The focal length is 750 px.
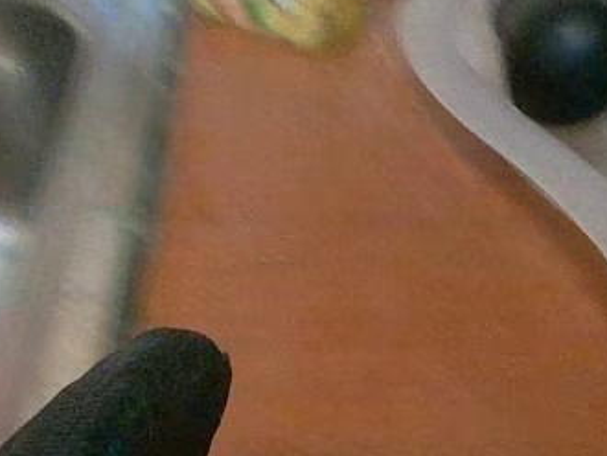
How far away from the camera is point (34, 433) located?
75mm

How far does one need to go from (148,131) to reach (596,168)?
159mm

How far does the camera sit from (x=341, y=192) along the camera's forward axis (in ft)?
0.838

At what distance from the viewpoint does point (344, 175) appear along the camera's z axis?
10.41 inches

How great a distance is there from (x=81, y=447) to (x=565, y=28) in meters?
0.215

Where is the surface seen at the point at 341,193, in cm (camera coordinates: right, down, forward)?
(1.3, -1.1, 25.4)

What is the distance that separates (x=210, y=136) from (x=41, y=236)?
0.262 ft

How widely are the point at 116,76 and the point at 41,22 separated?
61mm

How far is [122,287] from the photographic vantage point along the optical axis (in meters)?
0.209

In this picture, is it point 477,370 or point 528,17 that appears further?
point 528,17

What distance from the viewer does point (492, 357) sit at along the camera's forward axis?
0.192 meters

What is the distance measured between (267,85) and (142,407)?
9.85 inches

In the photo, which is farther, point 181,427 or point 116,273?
point 116,273

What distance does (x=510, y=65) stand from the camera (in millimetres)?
248

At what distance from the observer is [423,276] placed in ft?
0.721

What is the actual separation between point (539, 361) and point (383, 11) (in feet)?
0.802

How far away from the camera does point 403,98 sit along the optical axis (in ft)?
1.031

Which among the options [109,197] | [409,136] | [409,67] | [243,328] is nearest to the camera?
[243,328]

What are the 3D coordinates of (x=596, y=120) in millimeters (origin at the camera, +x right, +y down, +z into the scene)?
(102, -38, 250)

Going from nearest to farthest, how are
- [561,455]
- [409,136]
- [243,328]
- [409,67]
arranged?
[561,455], [243,328], [409,136], [409,67]

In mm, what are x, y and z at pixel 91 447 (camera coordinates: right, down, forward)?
(-20, 21, 71)

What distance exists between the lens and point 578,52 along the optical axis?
236mm

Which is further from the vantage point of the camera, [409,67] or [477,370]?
[409,67]
